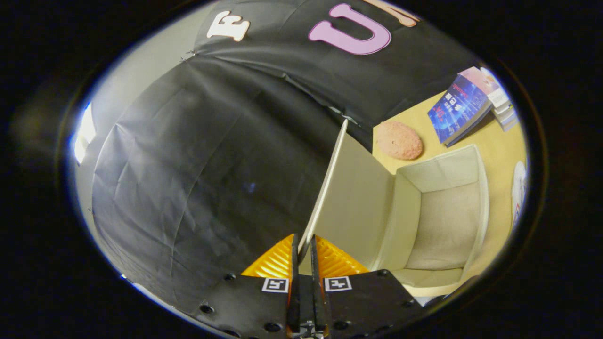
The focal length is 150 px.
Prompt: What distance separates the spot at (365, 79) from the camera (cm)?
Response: 53.8 cm

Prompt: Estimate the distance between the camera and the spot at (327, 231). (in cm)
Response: 15.6 cm

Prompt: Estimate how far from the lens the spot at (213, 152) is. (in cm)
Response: 49.1 cm

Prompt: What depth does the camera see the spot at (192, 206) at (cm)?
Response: 42.0 cm

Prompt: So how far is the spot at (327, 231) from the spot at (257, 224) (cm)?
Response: 41.8 cm

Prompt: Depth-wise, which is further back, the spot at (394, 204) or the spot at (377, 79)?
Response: the spot at (377, 79)

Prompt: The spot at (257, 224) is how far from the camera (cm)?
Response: 50.5 cm

